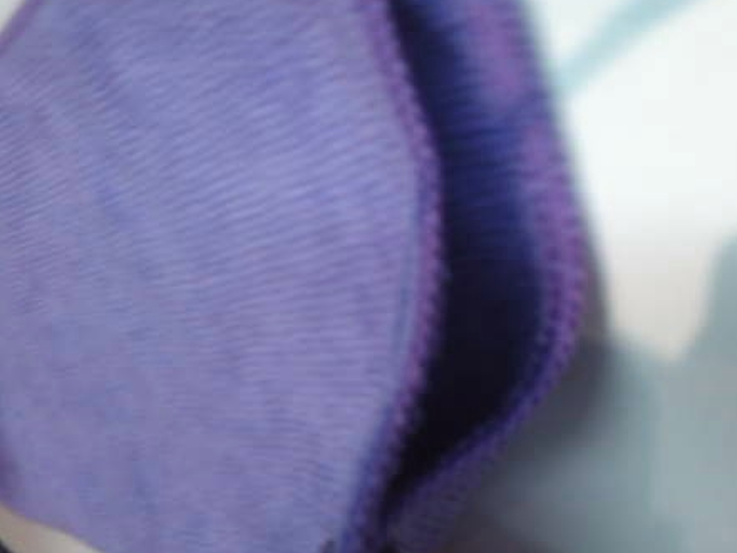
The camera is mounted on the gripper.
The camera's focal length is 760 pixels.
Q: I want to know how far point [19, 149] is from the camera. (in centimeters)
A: 21 cm or so.
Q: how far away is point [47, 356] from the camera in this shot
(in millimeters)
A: Its depth is about 248 mm.
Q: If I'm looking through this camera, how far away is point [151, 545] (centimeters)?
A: It's 23 cm away.
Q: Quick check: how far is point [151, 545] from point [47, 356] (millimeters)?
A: That's roughly 66 mm.
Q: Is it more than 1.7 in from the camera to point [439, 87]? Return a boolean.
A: true
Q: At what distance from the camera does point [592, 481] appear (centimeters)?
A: Somewhere near 11 cm.
